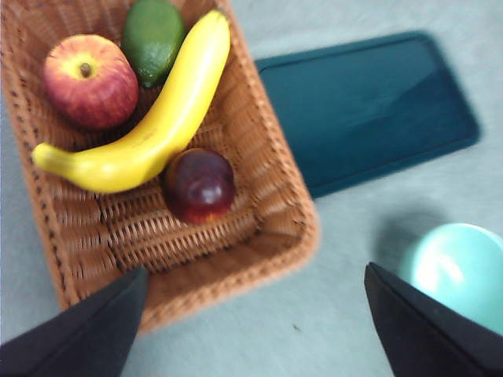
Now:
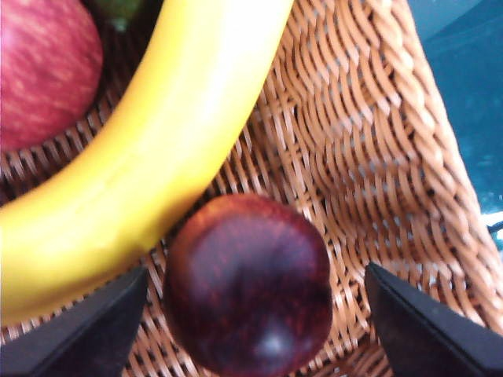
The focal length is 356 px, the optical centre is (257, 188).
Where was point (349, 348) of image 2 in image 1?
[249, 237]
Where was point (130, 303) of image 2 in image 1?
on the gripper
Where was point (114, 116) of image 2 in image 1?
[144, 118]
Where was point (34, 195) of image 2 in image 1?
[113, 144]
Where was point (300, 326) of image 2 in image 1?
[221, 188]
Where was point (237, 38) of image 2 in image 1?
[198, 89]
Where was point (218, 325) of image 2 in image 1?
[189, 187]
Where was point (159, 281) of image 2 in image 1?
[155, 201]
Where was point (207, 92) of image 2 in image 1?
[186, 108]
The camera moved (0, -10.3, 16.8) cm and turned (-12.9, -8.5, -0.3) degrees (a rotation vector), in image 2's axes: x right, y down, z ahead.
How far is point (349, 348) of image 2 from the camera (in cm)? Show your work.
Same point in image 1: (249, 237)
Lens distortion: small
Without the rotation = (249, 237) rotated by (12.9, 8.5, 0.3) degrees = (302, 156)
Shift in y = 156 - 348 = -192 px
Pixels from centre = 156 - 188 = -32 px
Depth = (focal length × move down - pixels from centre × move ahead) / shift = (356 × (-10.3) - (-32) × 16.8) / (-192) = (-3666.8 - (-537.6)) / (-192) = -3129.2 / (-192) = 16.3 cm
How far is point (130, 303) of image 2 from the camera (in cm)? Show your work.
Same point in image 1: it moves with the camera, so can't triangulate
Depth by eye ≈ 10.8 cm
